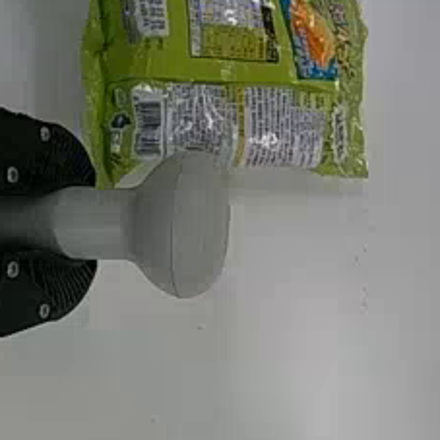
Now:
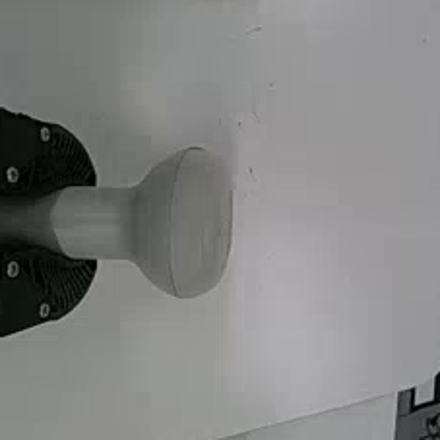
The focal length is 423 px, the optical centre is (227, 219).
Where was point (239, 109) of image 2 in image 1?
[354, 263]
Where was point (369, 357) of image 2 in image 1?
out of view
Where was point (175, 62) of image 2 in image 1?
[316, 240]
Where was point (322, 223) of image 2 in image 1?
[412, 335]
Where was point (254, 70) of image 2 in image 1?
[362, 236]
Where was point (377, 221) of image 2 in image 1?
out of view
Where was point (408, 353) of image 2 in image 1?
out of view
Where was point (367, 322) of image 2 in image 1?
out of view
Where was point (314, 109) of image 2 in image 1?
[401, 255]
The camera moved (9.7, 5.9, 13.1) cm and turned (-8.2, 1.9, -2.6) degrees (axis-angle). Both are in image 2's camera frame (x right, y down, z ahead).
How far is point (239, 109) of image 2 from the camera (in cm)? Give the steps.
In image 1: (354, 263)
Lens distortion: small
With the camera's turn undone = (354, 263) rotated by (8.2, -1.9, 2.6) degrees = (337, 207)
Disparity in x = 337 − 239 = 98 px
Pixels from centre = 337 − 227 = 110 px
Depth = (focal length × move right − pixels from centre × move ahead) / disparity = (423 × 9.7 − 110 × 13.1) / 98 = (4103.1 − 1441) / 98 = 2662.1 / 98 = 27.2 cm
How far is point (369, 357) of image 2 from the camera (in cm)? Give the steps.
In image 1: out of view, so can't triangulate
Estimated depth ≈ 33.7 cm
